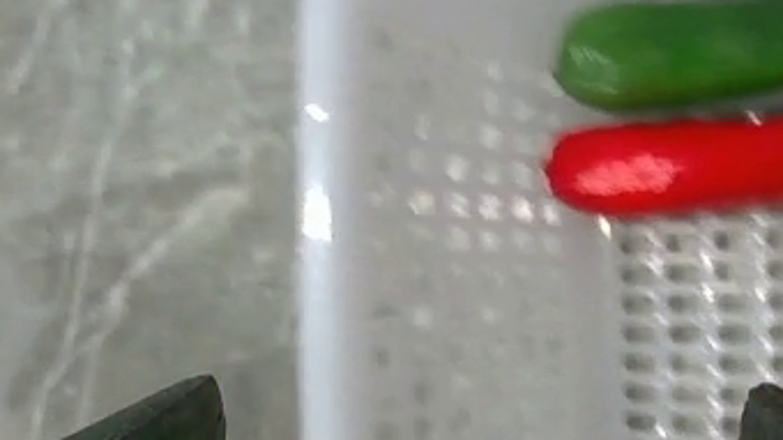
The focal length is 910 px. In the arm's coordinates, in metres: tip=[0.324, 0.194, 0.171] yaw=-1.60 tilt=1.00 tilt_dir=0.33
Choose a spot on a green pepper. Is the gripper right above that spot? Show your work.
Green pepper: at (629, 54)
Where the gripper would land: (731, 364)
Gap right in the image ≈ -0.017 m
Gap up in the image ≈ 0.089 m
Image right, in the arm's axes = (cos(yaw), sin(yaw)) = (cos(-1.60), sin(-1.60)) = (-0.029, -1.000)
Image up, in the arm's axes = (-sin(yaw), cos(yaw)) = (1.000, -0.029)
Move = gap right · image right + gap up · image up = -0.017 · (-0.029, -1.000) + 0.089 · (1.000, -0.029) = (0.089, 0.014) m
Target = tip + move = (0.324, 0.194) + (0.089, 0.014) = (0.413, 0.208) m
Length of the move = √(0.089² + 0.014²) = 0.090 m
Lined up (within 0.02 m)? 0.090 ≥ 0.02, so no
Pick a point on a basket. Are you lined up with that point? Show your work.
Basket: at (526, 376)
Where the gripper would land: (731, 364)
Gap right in the image ≈ -0.053 m
Gap up in the image ≈ -0.004 m
Image right, in the arm's axes = (cos(yaw), sin(yaw)) = (cos(-1.60), sin(-1.60)) = (-0.029, -1.000)
Image up, in the arm's axes = (-sin(yaw), cos(yaw)) = (1.000, -0.029)
Move = gap right · image right + gap up · image up = -0.053 · (-0.029, -1.000) + (-0.004) · (1.000, -0.029) = (-0.002, 0.053) m
Target = tip + move = (0.324, 0.194) + (-0.002, 0.053) = (0.322, 0.247) m
Length of the move = √((-0.002)² + 0.053²) = 0.053 m
Lined up (within 0.02 m)? 0.053 ≥ 0.02, so no
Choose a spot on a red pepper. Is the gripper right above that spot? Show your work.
Red pepper: at (675, 164)
Where the gripper would land: (731, 364)
Gap right in the image ≈ -0.006 m
Gap up in the image ≈ 0.057 m
Image right, in the arm's axes = (cos(yaw), sin(yaw)) = (cos(-1.60), sin(-1.60)) = (-0.029, -1.000)
Image up, in the arm's axes = (-sin(yaw), cos(yaw)) = (1.000, -0.029)
Move = gap right · image right + gap up · image up = -0.006 · (-0.029, -1.000) + 0.057 · (1.000, -0.029) = (0.057, 0.004) m
Target = tip + move = (0.324, 0.194) + (0.057, 0.004) = (0.381, 0.198) m
Length of the move = √(0.057² + 0.004²) = 0.057 m
Lined up (within 0.02 m)? 0.057 ≥ 0.02, so no
